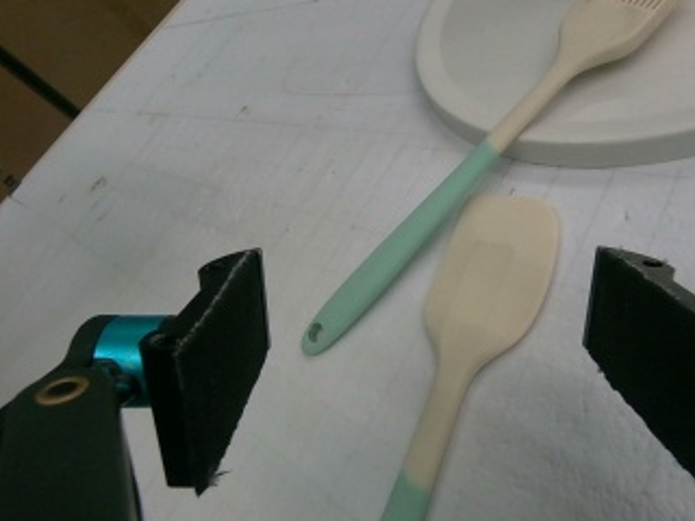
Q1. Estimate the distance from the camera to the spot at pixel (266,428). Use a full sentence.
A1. The spot at pixel (266,428) lies at roughly 0.179 m from the camera.

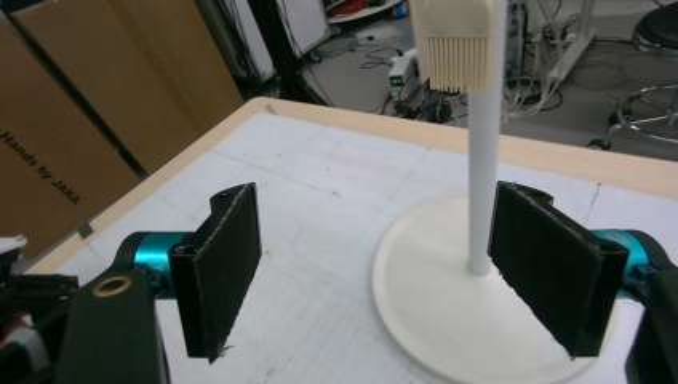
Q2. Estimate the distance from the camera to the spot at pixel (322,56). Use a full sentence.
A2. The spot at pixel (322,56) lies at roughly 2.522 m from the camera.

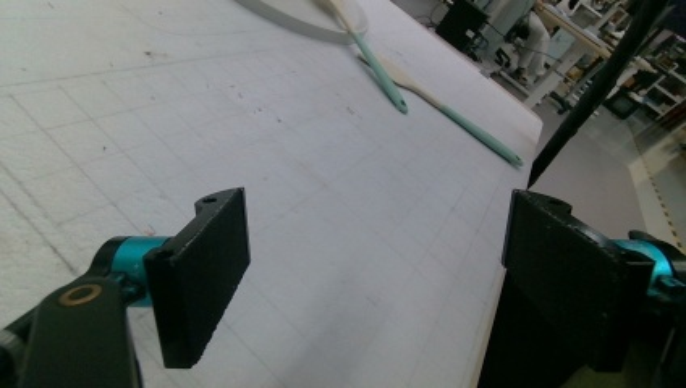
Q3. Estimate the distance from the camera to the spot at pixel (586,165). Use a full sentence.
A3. The spot at pixel (586,165) lies at roughly 2.637 m from the camera.

